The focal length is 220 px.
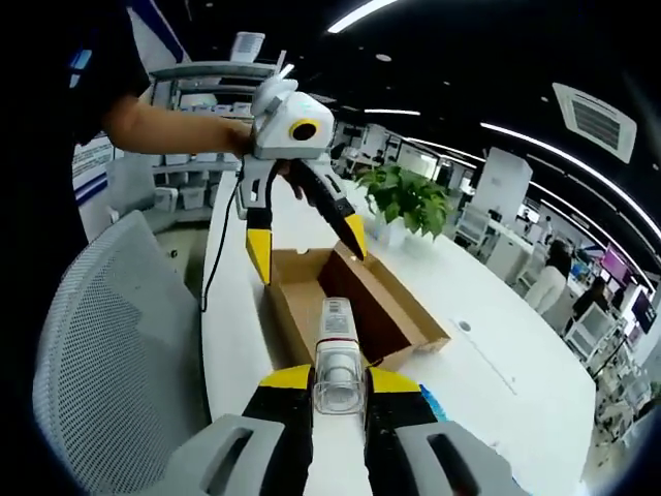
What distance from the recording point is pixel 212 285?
41.6 centimetres

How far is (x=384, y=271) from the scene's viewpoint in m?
0.567

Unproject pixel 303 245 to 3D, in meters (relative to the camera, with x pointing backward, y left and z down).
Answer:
(-0.663, 0.114, -0.062)

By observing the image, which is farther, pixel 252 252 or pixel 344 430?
pixel 344 430

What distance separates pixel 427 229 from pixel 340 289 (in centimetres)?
47.1

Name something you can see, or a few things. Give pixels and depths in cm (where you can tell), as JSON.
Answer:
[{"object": "tube", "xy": [337, 357], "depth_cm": 11.9}, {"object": "potted plant", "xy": [408, 202], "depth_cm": 69.2}, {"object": "desk", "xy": [485, 393], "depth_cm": 32.9}, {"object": "shoe box", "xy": [356, 310]}]

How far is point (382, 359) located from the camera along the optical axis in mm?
271

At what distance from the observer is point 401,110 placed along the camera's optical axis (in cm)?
429.8

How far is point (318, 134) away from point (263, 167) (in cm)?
6.2

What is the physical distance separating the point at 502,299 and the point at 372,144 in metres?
6.164

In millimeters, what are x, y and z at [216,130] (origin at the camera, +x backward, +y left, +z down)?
(-199, 152, -166)

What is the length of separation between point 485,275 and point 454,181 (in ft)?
17.519

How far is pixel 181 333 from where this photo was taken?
271 mm

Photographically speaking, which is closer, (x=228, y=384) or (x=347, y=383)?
(x=347, y=383)

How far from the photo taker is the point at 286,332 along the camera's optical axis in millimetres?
330

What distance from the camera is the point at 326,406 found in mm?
95

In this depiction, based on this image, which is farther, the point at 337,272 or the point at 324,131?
the point at 337,272

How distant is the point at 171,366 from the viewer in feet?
0.704
